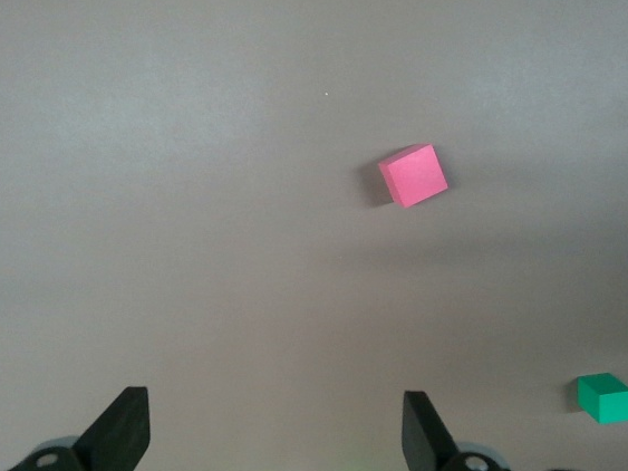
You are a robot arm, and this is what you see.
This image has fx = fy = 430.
the pink cube lateral offset from jaws (millimetres; count right as positive): +144
in-hand camera vertical offset from the tool axis to the pink cube (millimetres; use signs: + is down): -125
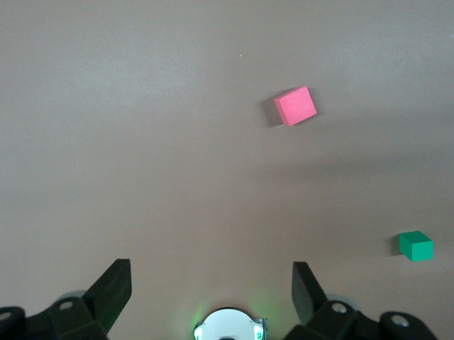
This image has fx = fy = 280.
the pink cube lateral offset from jaws (millimetres; use signs: + is right): +140
in-hand camera vertical offset from the tool axis to the pink cube (millimetres; use signs: + is down): -161
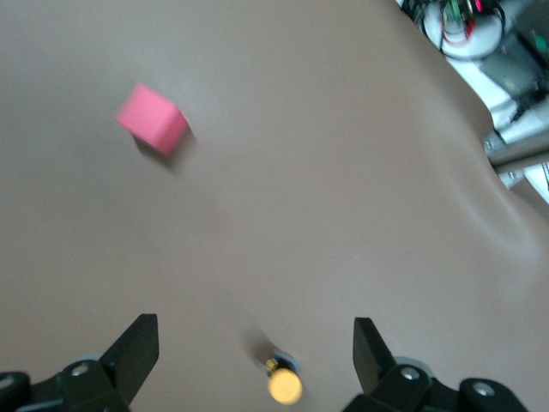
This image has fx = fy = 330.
the pink cube lateral offset from jaws (millimetres; use signs: + is right): -158
in-hand camera vertical offset from the tool axis to the pink cube (millimetres; use signs: + is down): -161
